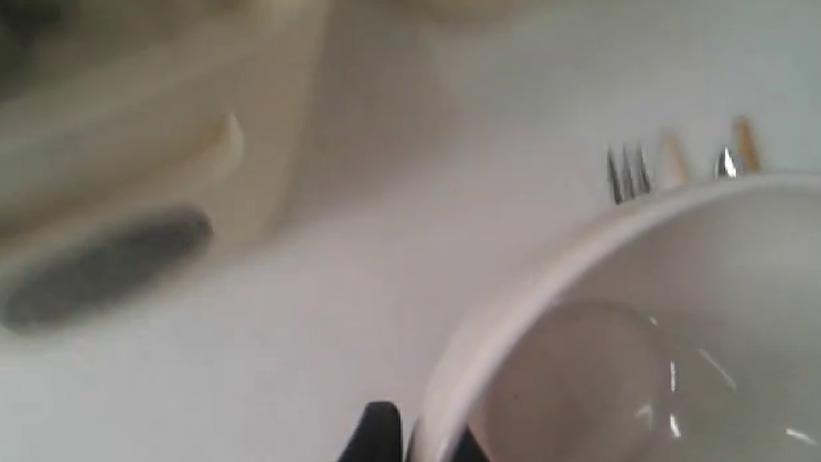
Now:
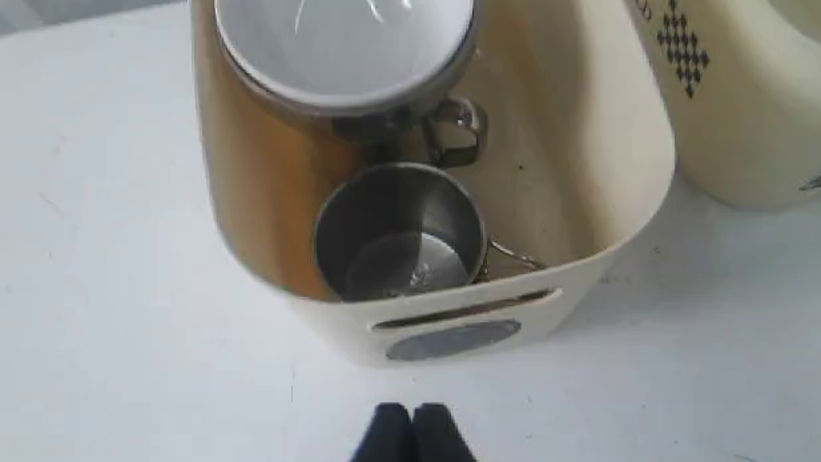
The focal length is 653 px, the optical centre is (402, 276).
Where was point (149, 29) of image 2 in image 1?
out of view
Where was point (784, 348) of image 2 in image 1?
[528, 193]
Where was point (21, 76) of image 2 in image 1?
out of view
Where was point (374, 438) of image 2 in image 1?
on the gripper
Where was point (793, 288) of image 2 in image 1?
[525, 126]
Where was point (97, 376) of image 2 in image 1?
out of view
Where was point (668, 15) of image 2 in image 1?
out of view
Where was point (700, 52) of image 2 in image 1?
out of view
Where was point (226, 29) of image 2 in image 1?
out of view
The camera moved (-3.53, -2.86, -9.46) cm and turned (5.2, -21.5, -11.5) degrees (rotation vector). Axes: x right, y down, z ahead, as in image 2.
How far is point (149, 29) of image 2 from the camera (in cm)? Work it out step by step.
Match in image 1: out of view, so can't triangulate
Depth by eye ≈ 48.1 cm
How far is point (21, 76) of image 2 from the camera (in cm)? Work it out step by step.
Match in image 1: out of view, so can't triangulate
Depth by eye ≈ 47.7 cm
